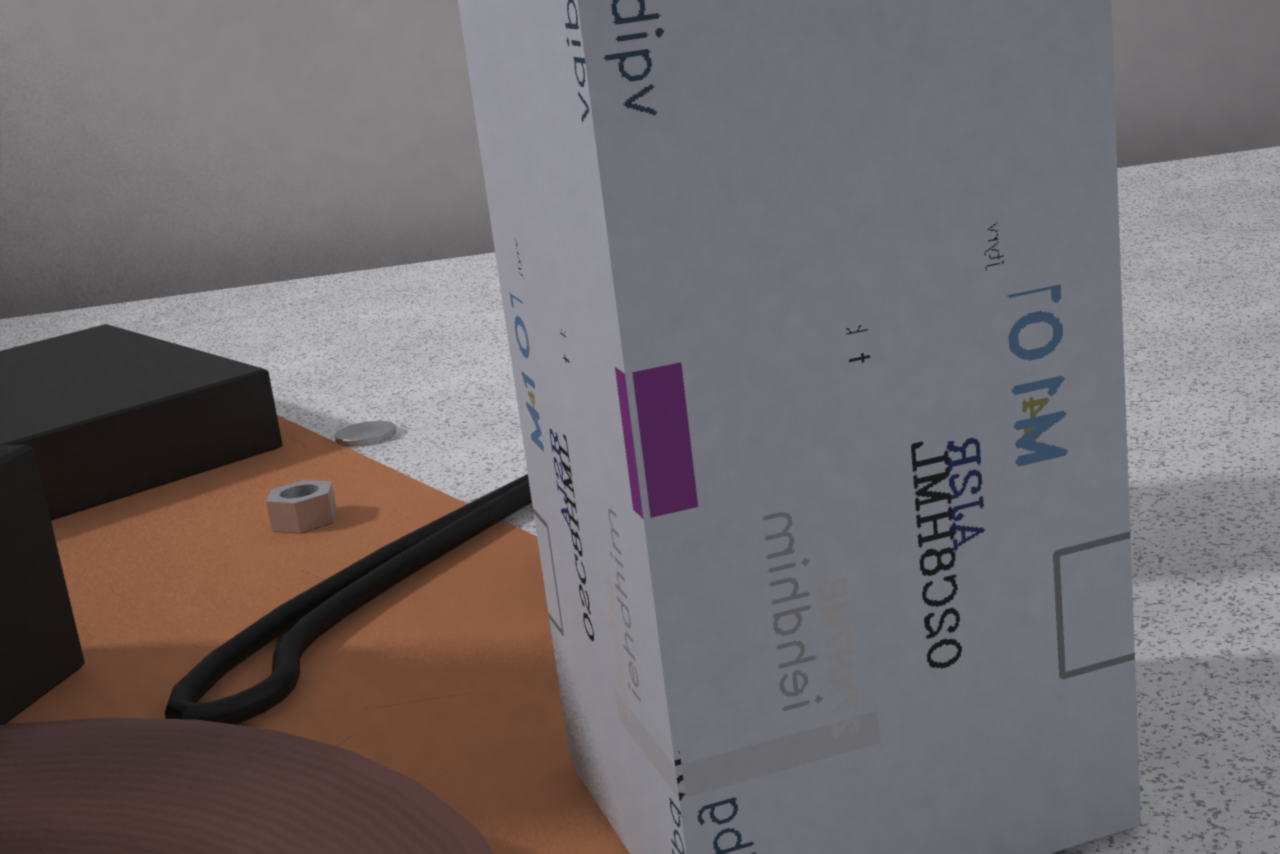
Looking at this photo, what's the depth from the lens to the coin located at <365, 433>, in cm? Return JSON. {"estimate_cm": 50.6}
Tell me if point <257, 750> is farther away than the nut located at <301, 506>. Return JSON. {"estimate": false}
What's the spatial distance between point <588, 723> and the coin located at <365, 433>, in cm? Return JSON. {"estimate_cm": 24.6}
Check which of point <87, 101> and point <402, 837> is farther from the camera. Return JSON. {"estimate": "point <87, 101>"}
